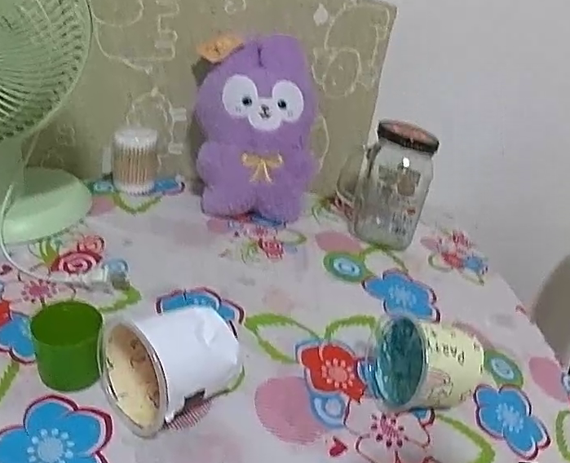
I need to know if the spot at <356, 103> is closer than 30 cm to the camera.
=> No.
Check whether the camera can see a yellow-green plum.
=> No.
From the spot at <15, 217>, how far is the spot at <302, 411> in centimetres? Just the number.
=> 35.3
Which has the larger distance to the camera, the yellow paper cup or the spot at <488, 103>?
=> spot at <488, 103>
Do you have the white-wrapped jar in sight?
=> Yes.
